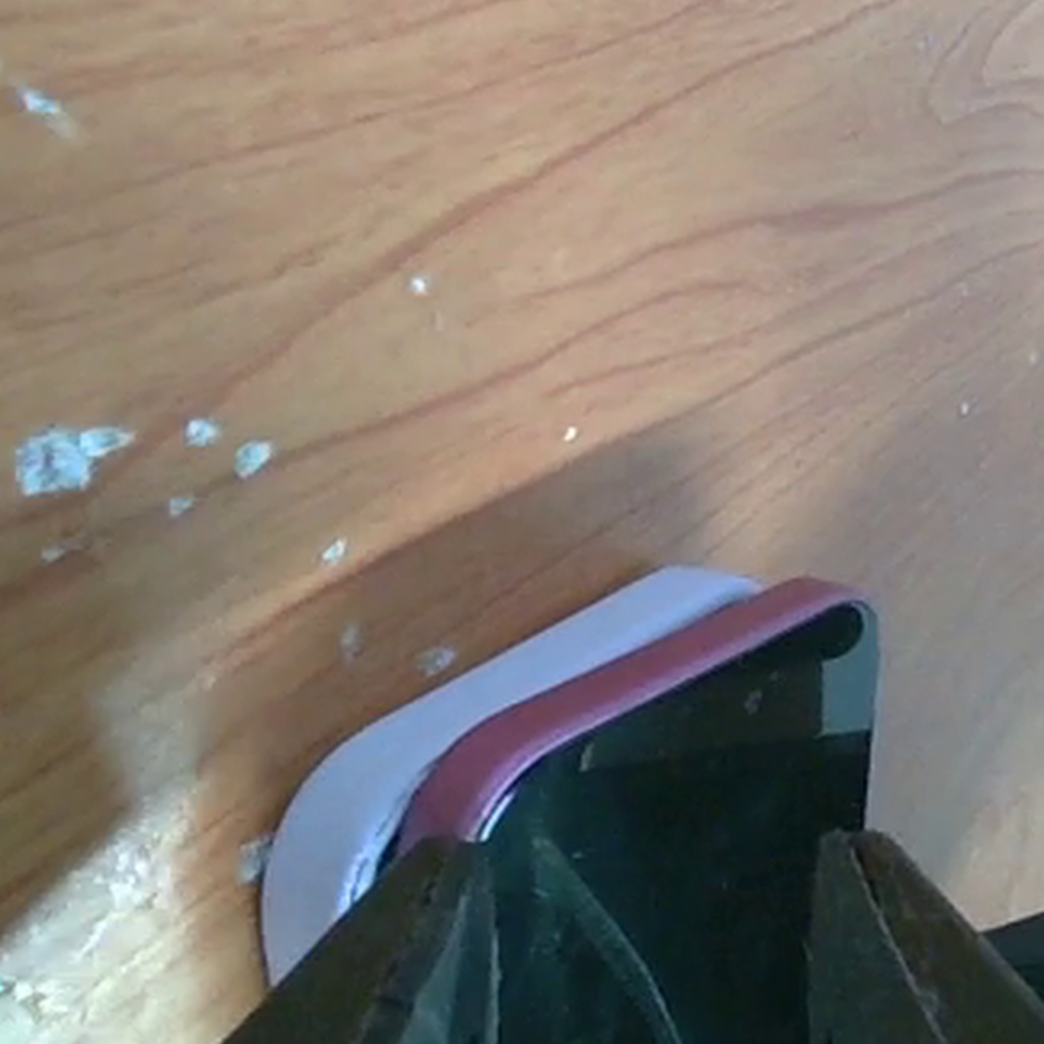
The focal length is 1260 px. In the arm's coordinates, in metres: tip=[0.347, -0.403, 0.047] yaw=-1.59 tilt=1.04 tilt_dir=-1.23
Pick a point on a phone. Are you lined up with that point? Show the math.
Phone: pixel (335, 833)
Going straight down, the gripper lands at: (483, 858)
Error right in the picture ≈ -0.005 m
Error up in the picture ≈ 0.001 m
Picture right, in the arm's axes = (cos(yaw), sin(yaw)) = (cos(-1.59), sin(-1.59)) = (-0.019, -1.000)
Picture up, in the arm's axes = (-sin(yaw), cos(yaw)) = (1.000, -0.019)
Move = error right × picture right + error up × picture up = -0.005 × (-0.019, -1.000) + 0.001 × (1.000, -0.019) = (0.001, 0.005) m
Target = tip + move = (0.347, -0.403) + (0.001, 0.005) = (0.348, -0.398) m
Length of the move = √(0.001² + 0.005²) = 0.005 m
Lined up (within 0.02 m)? 0.005 < 0.02, so yes
